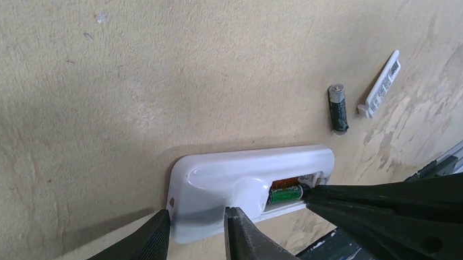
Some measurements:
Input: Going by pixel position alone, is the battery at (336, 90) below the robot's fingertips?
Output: No.
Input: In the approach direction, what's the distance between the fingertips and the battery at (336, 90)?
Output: 8.9 cm.
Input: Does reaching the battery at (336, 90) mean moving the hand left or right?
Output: Right.
